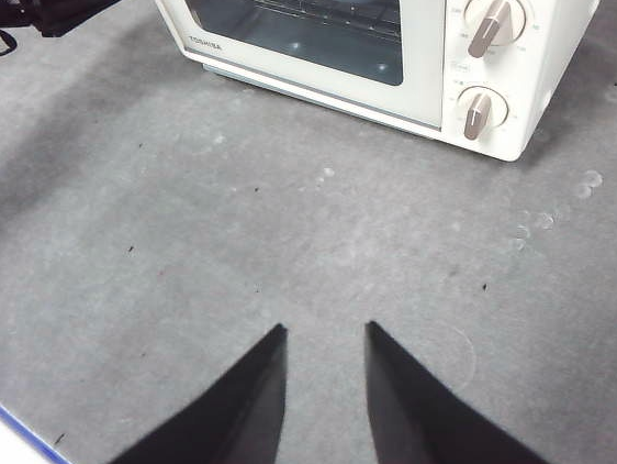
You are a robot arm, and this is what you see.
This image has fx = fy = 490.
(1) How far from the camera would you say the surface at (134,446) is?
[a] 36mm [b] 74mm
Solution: b
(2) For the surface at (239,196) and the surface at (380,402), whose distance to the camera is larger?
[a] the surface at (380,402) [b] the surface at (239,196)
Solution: b
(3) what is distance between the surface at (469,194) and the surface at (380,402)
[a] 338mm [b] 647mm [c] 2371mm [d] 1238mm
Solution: a
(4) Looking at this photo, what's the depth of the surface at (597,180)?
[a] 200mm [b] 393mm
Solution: b
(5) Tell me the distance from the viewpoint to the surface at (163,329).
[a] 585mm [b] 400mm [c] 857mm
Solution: b
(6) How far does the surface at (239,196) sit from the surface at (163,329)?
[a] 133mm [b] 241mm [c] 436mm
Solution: a
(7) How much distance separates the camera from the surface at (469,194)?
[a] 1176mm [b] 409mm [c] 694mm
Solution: b
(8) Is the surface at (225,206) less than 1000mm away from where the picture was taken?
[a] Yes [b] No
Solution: a
